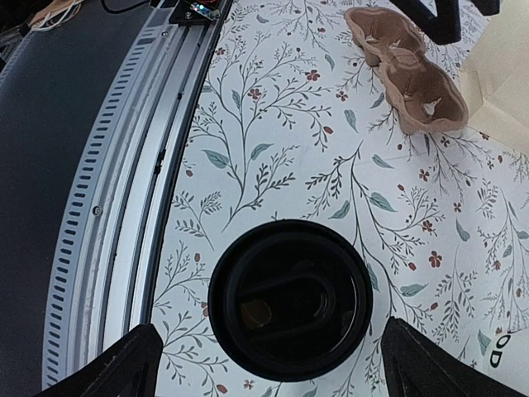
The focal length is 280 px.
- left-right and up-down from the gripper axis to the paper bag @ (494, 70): right: 27cm, up: 12cm
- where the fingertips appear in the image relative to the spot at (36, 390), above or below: above
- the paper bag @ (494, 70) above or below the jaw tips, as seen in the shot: above
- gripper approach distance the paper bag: 21cm
